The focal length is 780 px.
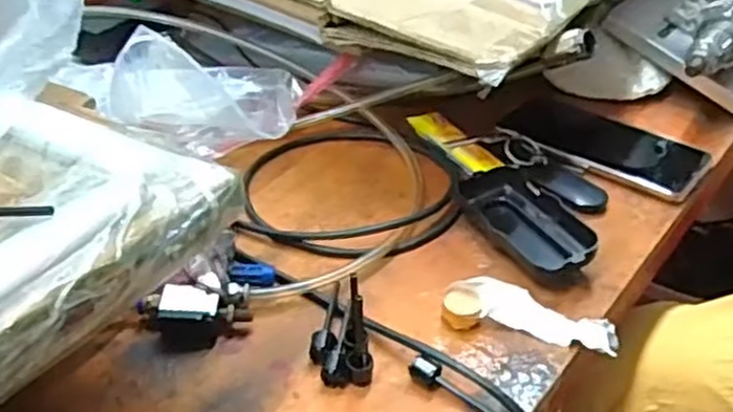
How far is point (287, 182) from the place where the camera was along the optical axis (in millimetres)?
613

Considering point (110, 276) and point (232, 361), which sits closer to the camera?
point (110, 276)

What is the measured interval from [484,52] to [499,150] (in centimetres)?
12.3

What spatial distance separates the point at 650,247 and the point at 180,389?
327mm

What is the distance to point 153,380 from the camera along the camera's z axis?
45.2 centimetres

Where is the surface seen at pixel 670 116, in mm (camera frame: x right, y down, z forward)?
(268, -79, 686)

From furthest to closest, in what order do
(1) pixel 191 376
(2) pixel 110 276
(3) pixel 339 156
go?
(3) pixel 339 156
(1) pixel 191 376
(2) pixel 110 276

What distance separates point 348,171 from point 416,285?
0.14 meters

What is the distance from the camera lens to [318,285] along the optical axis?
0.51 meters

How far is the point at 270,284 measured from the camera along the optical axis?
50.6cm

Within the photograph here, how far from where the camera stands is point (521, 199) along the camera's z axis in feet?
1.86

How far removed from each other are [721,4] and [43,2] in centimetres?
54.6

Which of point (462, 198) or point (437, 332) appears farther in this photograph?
point (462, 198)

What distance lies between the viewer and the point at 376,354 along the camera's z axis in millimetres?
470

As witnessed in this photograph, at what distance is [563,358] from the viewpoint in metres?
0.47

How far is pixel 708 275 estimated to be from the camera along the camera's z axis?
1.01 metres

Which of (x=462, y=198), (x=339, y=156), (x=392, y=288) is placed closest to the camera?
(x=392, y=288)

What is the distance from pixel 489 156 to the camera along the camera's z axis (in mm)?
625

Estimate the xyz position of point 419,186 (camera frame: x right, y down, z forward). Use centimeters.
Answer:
(4.1, -1.5, 60.2)

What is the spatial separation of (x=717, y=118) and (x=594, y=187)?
0.563ft

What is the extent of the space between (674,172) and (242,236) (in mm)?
407

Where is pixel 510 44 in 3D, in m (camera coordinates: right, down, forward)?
(0.099, -0.111, 0.533)

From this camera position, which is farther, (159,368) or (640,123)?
(640,123)
